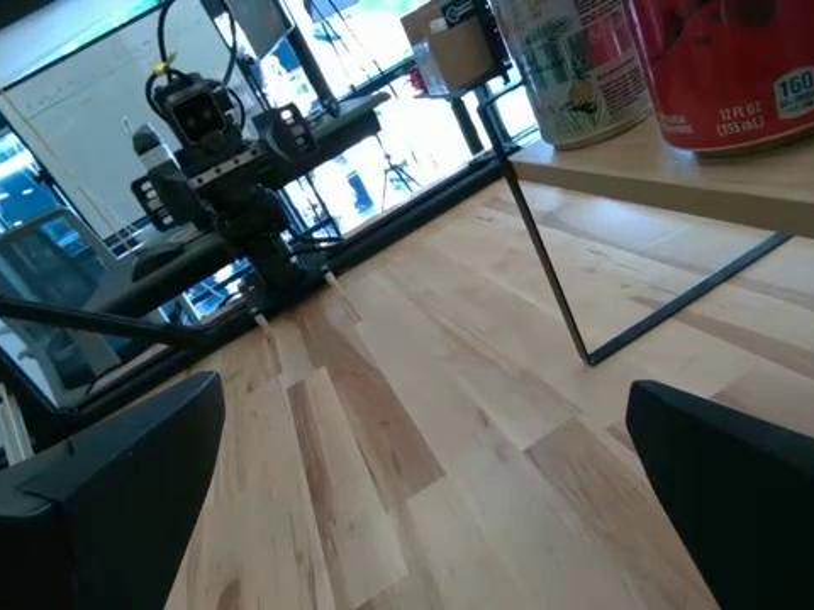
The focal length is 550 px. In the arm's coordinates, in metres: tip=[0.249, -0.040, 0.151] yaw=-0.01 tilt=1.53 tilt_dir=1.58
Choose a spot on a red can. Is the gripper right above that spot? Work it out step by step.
Red can: pixel (762, 66)
Going straight down, the gripper lands: below the image
Offset right in the image ≈ 0.118 m
Offset up in the image ≈ 0.084 m
Image right, in the arm's axes = (cos(yaw), sin(yaw)) = (cos(-0.01), sin(-0.01)) = (1.000, -0.010)
Image up, in the arm's axes = (-sin(yaw), cos(yaw)) = (0.010, 1.000)
Move = offset right · image right + offset up · image up = 0.118 · (1.000, -0.010) + 0.084 · (0.010, 1.000) = (0.119, 0.083) m
New position = tip + move = (0.249, -0.040) + (0.119, 0.083) = (0.368, 0.043) m
Distance to move = √(0.119² + 0.083²) = 0.145 m
Lined up (within 0.02 m)? 0.145 ≥ 0.02, so no
